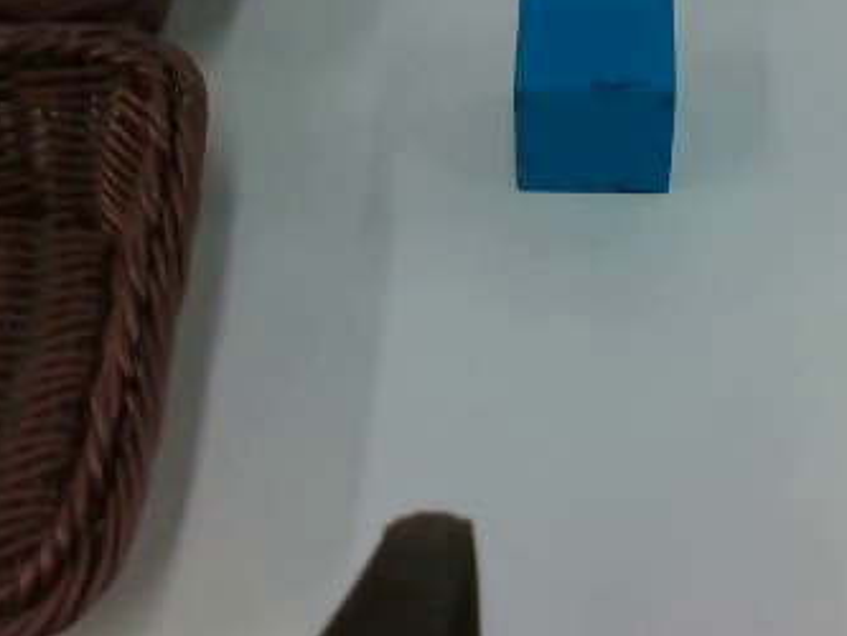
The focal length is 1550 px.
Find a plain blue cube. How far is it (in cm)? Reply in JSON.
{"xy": [591, 39], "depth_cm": 47.5}
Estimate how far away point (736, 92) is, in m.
0.528
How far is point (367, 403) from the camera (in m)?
0.449
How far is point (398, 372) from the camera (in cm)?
45.5
